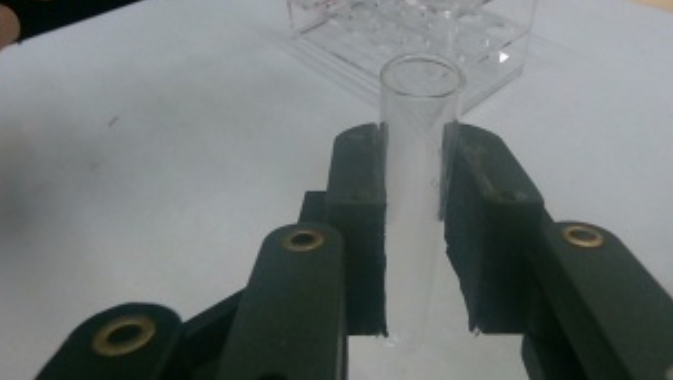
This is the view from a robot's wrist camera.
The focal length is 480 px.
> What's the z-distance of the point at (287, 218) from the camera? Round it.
I'd say 10 in.
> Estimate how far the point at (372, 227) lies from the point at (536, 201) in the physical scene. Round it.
Estimated: 1 in.
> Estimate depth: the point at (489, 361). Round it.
Depth: 7 in.
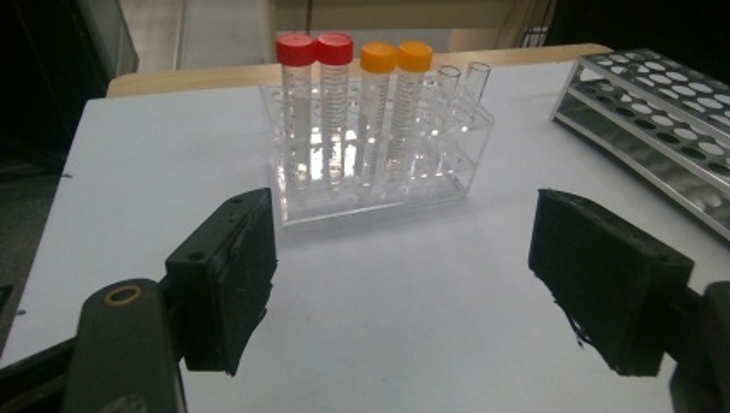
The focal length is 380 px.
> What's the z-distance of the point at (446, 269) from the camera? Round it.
I'd say 10 in.
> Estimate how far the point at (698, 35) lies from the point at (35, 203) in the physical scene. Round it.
Estimated: 79 in.
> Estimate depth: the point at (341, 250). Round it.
Depth: 10 in.
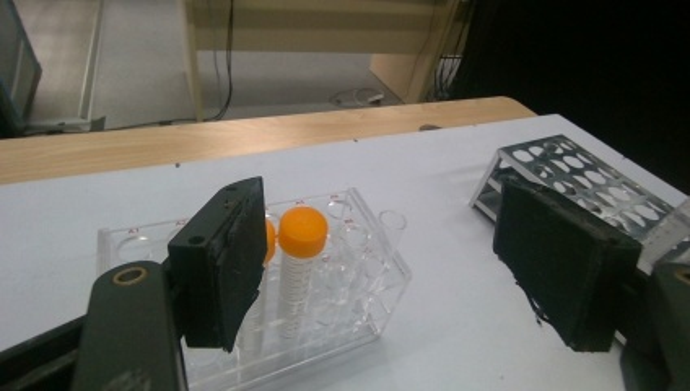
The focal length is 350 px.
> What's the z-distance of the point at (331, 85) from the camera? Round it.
I'd say 81 in.
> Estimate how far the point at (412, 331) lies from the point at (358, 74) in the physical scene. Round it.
Estimated: 86 in.
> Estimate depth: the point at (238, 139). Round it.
Depth: 17 in.
